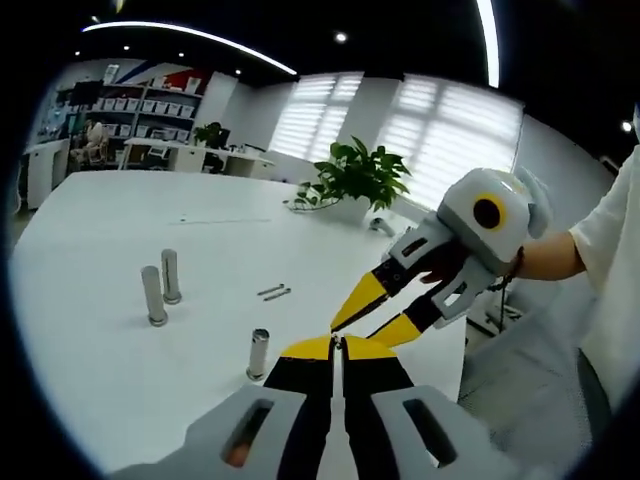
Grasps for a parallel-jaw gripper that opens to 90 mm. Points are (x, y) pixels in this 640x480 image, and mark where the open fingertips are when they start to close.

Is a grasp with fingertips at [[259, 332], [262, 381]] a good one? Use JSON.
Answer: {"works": true}

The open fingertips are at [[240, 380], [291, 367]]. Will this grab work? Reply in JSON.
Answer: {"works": false, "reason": "slips"}

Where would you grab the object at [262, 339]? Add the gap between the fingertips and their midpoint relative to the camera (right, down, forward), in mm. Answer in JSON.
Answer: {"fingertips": [[231, 357], [280, 348]], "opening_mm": 47, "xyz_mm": [-67, 95, 156]}

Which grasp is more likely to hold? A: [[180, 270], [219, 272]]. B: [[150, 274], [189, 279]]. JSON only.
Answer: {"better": "B", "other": "finger_hits_object"}

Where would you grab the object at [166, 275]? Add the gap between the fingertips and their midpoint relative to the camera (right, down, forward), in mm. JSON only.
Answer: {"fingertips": [[157, 277], [182, 271]], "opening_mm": 35, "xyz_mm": [-191, 36, 188]}

